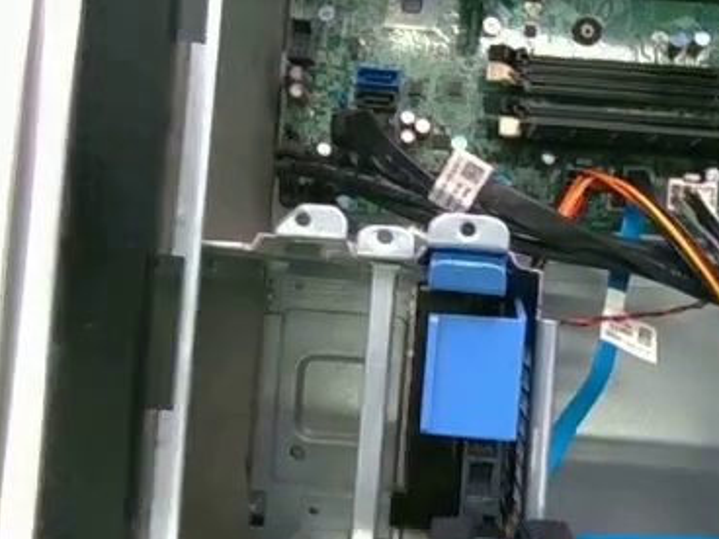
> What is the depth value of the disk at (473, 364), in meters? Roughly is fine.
About 0.17 meters from the camera.
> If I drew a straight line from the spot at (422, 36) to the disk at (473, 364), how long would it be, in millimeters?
Approximately 184 millimeters.
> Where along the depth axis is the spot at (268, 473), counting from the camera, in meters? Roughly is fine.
Roughly 0.33 meters.
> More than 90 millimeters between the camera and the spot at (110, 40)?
yep
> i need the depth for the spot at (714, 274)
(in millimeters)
241 millimeters from the camera.
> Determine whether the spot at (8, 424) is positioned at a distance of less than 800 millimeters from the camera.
yep
